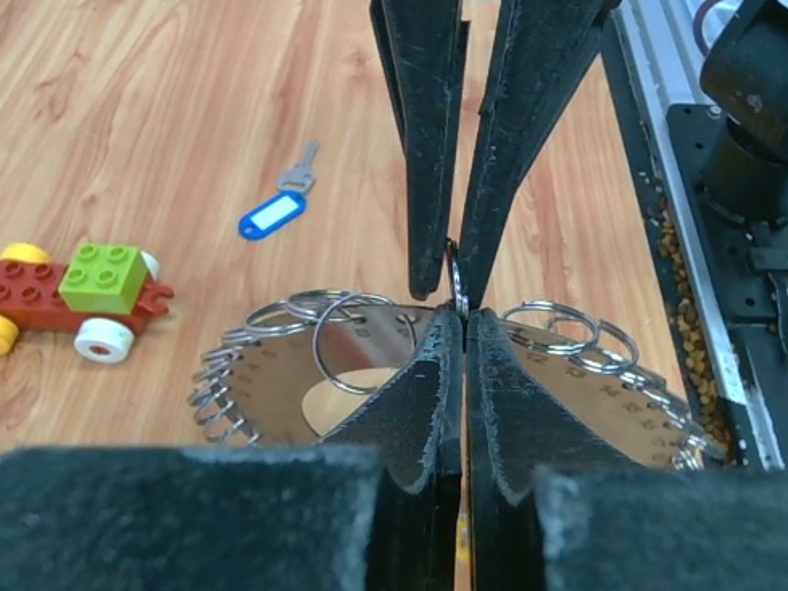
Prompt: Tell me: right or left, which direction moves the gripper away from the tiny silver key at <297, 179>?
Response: right

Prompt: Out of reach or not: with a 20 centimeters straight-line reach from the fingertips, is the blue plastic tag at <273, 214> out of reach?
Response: yes

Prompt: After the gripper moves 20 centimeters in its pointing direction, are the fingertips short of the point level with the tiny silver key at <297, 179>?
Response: yes

